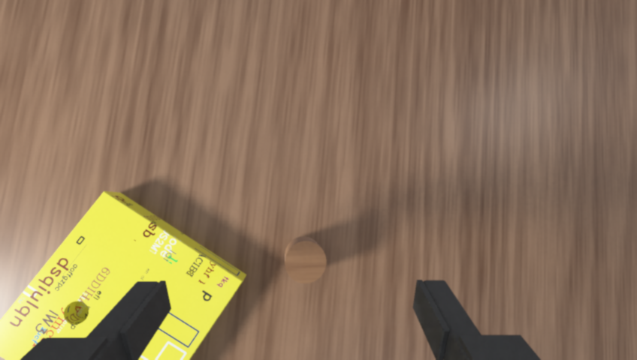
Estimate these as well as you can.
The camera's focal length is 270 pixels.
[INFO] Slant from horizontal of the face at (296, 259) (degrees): 0
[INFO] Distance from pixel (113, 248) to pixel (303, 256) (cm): 11.2
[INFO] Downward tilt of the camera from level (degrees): 81
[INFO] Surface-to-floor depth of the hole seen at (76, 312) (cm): 0.9
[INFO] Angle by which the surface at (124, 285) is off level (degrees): 0
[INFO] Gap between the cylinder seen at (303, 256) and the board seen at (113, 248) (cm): 2.8
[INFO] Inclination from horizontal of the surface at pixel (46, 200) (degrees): 0
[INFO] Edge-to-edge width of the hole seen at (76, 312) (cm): 1.3
